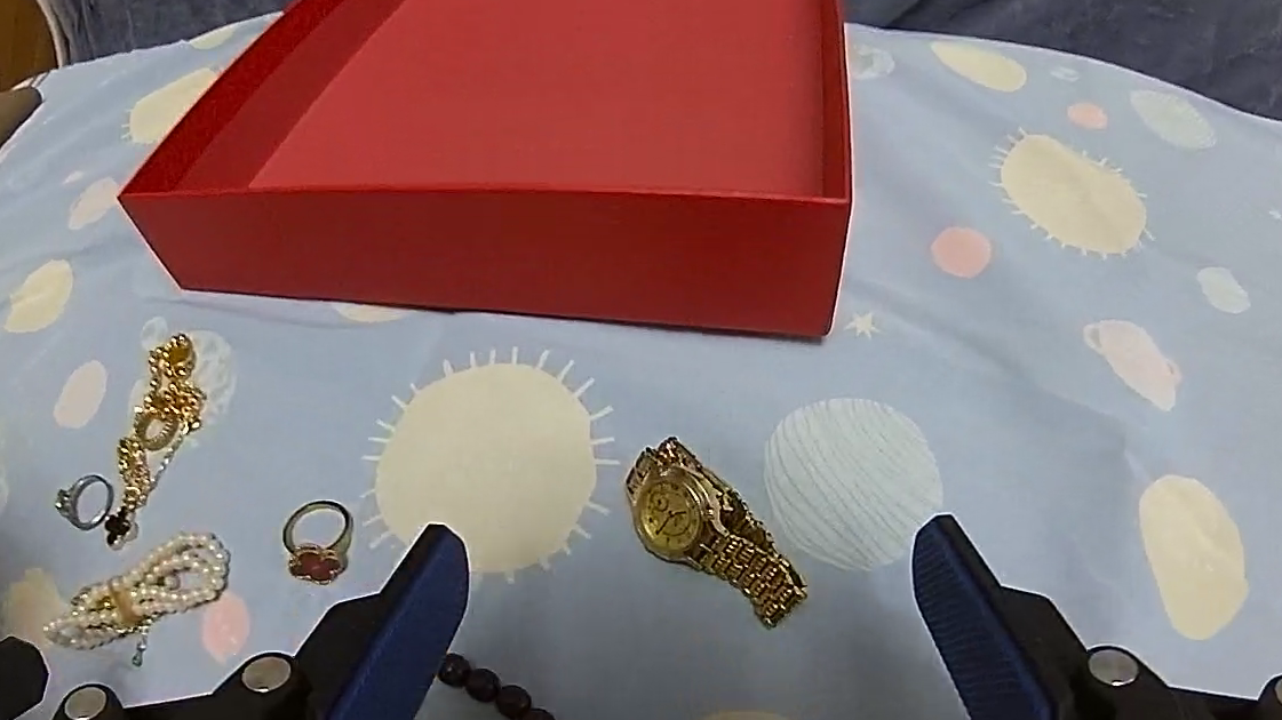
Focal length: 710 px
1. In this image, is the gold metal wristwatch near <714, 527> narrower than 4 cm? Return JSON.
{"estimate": true}
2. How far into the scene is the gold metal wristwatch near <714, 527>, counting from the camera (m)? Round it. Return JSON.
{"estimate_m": 0.16}
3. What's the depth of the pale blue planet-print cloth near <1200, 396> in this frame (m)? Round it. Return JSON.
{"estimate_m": 0.18}
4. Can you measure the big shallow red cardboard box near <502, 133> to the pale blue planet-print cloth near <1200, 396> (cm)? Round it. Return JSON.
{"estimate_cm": 26}
